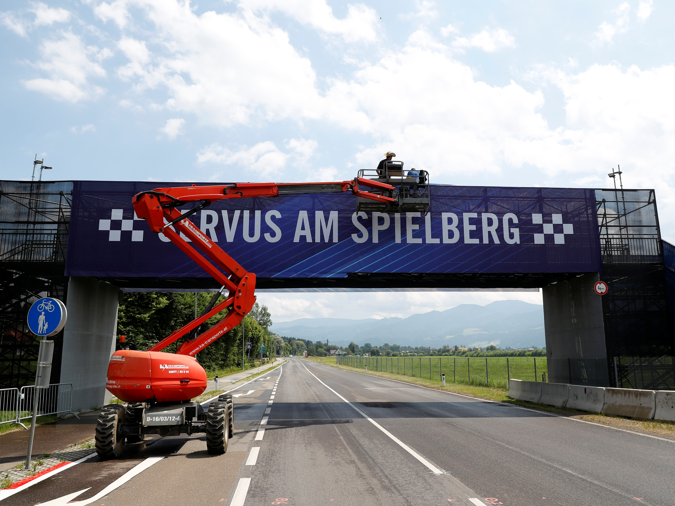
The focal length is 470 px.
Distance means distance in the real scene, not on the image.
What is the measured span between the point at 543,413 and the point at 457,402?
4550 mm

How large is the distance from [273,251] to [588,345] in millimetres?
13544

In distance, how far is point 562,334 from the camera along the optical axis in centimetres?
2115

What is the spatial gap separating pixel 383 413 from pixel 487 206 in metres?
9.28

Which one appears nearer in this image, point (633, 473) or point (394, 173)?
point (633, 473)

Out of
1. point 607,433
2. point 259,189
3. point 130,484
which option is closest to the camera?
point 130,484

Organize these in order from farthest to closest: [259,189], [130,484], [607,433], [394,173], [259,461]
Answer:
[394,173]
[259,189]
[607,433]
[259,461]
[130,484]

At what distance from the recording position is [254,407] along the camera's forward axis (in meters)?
19.3

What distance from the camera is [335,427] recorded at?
13.5 metres

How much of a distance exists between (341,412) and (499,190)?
10959 mm

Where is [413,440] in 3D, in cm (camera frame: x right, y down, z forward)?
(181, 441, 1102)

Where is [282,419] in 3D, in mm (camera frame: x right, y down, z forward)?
(-1775, 5416, 15377)

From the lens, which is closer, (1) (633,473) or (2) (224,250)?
(1) (633,473)

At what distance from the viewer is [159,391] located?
10.2m

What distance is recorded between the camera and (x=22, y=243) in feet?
60.4

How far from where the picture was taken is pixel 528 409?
17323mm

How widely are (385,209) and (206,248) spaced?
24.9 ft

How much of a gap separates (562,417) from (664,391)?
311 cm

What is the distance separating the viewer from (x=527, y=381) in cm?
1992

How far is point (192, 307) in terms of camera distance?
4589cm

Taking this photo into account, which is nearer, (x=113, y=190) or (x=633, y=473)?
(x=633, y=473)

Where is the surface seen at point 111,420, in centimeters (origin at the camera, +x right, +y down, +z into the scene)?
(-448, 333, 958)

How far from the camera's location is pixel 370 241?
1874 centimetres
